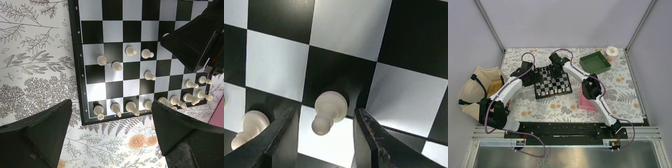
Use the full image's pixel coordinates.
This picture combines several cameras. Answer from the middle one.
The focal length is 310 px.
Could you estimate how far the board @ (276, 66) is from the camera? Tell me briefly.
It's 15.3 centimeters away.
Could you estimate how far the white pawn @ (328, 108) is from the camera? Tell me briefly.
Approximately 14.4 centimeters.
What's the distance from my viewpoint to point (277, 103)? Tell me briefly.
Point (277, 103) sits about 16.3 centimeters away.
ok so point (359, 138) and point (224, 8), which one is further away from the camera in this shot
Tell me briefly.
point (224, 8)
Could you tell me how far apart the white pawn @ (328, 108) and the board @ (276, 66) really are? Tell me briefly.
Estimated: 3.4 centimeters.
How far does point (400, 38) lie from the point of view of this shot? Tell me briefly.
Roughly 13.2 centimeters from the viewpoint.
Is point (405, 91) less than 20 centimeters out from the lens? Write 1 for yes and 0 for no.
1
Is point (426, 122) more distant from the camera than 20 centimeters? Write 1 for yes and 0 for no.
0
